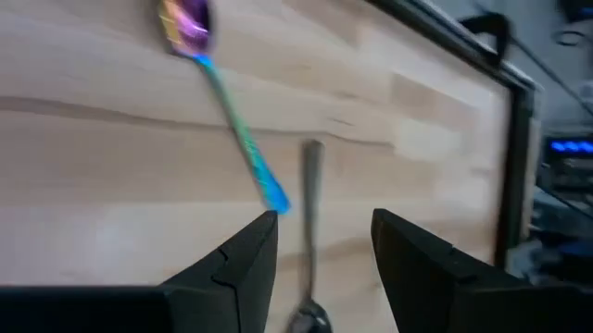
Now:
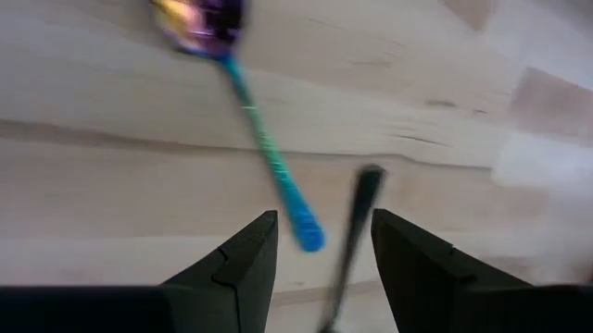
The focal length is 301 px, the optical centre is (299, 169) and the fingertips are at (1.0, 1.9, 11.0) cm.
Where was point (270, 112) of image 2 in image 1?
[238, 99]
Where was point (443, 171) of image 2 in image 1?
[361, 146]
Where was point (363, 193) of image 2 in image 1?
[309, 163]
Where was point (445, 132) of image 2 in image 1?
[355, 116]
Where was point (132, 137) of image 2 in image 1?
[135, 115]
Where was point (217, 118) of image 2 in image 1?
[200, 102]
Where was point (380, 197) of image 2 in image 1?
[322, 166]
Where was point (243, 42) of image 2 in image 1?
[214, 49]
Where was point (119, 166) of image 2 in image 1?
[124, 139]
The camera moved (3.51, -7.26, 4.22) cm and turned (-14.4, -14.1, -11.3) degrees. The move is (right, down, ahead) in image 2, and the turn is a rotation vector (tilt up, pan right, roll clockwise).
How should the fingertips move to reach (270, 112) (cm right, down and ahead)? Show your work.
In image 1: (238, 99)
Lens distortion: small
Without the rotation = (238, 99) rotated by (14.4, 14.1, 11.3) degrees = (335, 10)
Parallax in y = 10 - 112 = -102 px
Pixels from centre = 10 - 169 = -159 px
Depth = (focal length · move down - pixels from centre · move ahead) / parallax = (301 · (-7.26) - (-159) · 4.22) / (-102) = (-2185.26 - (-670.98)) / (-102) = -1514.28 / (-102) = 14.8 cm
Right of the camera = (x - centre x) · depth / focal length = (270 - 299) · 14.8 / 301 = -1.4 cm
Down from the camera = (y - centre y) · depth / focal length = (112 - 169) · 14.8 / 301 = -2.8 cm
From the fingertips = (right, down, depth) - fingertips = (-1.4, -2.8, 14.8) - (1.0, 1.9, 11.0) = (-2.4, -4.7, 3.8) cm
Would closing now pinch that exact spot? no
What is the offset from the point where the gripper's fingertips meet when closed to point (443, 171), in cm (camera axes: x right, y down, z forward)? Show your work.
In image 1: (361, 146)
Lens distortion: small
Without the rotation = (361, 146) rotated by (14.4, 14.1, 11.3) degrees = (462, 84)
Parallax in y = 84 - 171 = -87 px
Pixels from centre = 84 - 169 = -85 px
Depth = (focal length · move down - pixels from centre · move ahead) / parallax = (301 · (-7.26) - (-85) · 4.22) / (-87) = (-2185.26 - (-358.7)) / (-87) = -1826.56 / (-87) = 21.0 cm
Right of the camera = (x - centre x) · depth / focal length = (443 - 299) · 21.0 / 301 = 10.0 cm
Down from the camera = (y - centre y) · depth / focal length = (171 - 169) · 21.0 / 301 = 0.1 cm
From the fingertips = (right, down, depth) - fingertips = (10.0, 0.1, 21.0) - (1.0, 1.9, 11.0) = (9.0, -1.8, 10.0) cm
Would closing now pinch that exact spot? no
